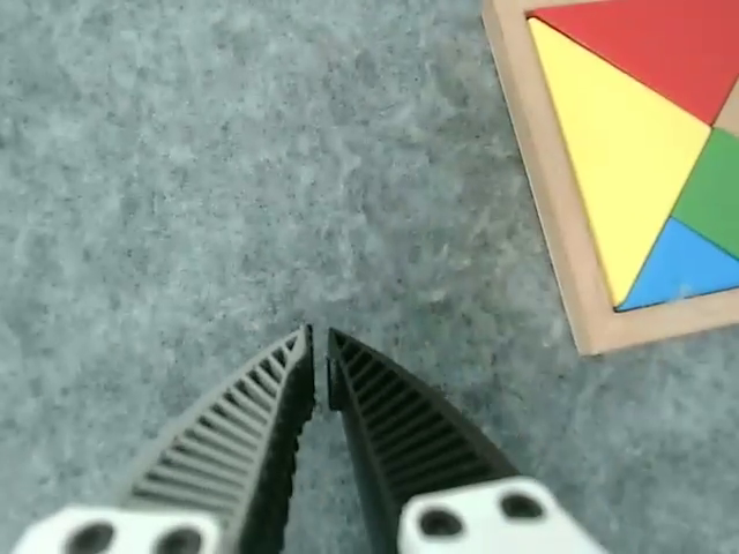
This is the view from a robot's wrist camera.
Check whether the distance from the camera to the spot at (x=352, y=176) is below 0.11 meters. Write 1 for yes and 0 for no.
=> 0
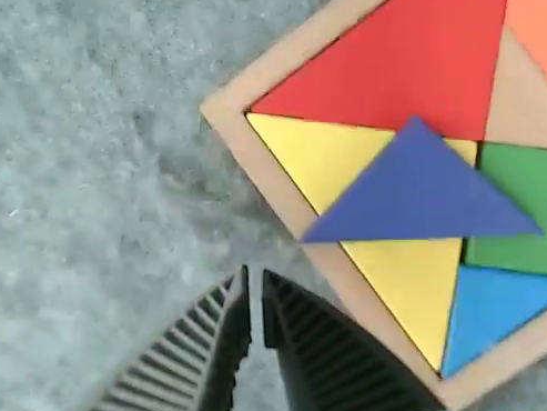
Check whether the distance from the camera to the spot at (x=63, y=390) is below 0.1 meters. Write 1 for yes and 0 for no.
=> 0
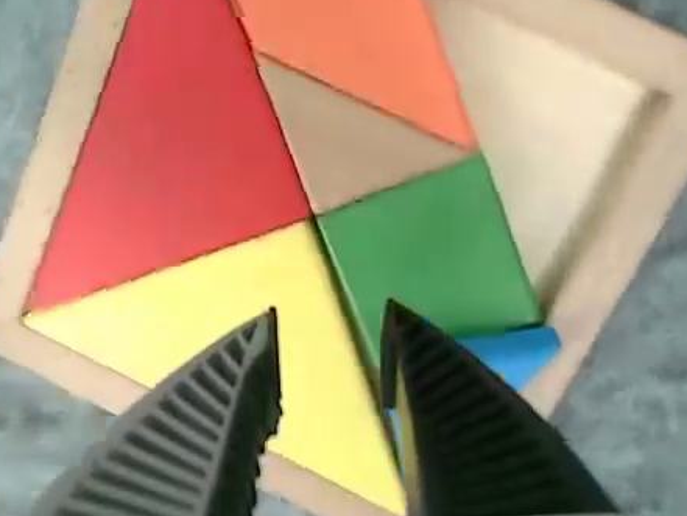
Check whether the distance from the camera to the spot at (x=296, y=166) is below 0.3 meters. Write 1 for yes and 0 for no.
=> 1
